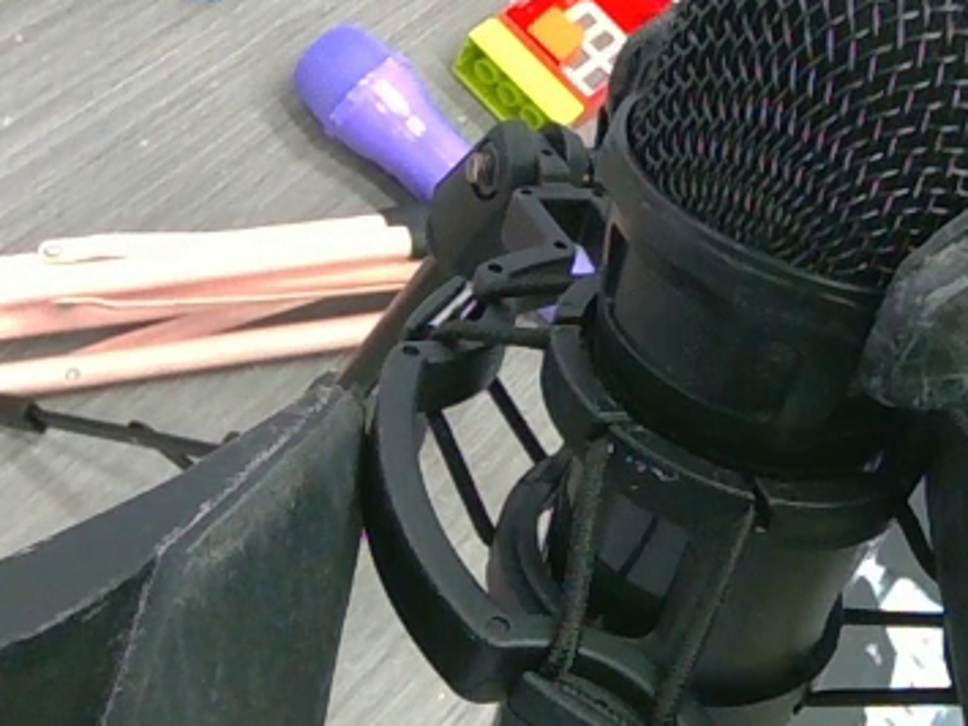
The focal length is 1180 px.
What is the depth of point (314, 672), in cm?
12.3
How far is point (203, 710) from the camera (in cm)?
9.3
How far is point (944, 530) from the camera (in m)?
0.13
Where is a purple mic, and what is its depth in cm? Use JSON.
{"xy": [366, 96], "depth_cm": 51.9}
